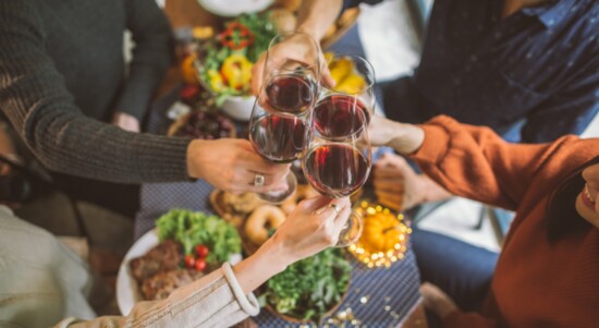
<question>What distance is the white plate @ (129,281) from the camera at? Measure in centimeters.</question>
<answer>The depth is 96.8 cm.</answer>
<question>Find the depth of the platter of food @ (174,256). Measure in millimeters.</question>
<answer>It's roughly 993 mm from the lens.</answer>
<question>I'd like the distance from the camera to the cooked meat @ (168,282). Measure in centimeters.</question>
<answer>That's 95.0 cm.</answer>
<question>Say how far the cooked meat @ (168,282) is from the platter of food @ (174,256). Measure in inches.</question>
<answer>Around 2.2 in.</answer>
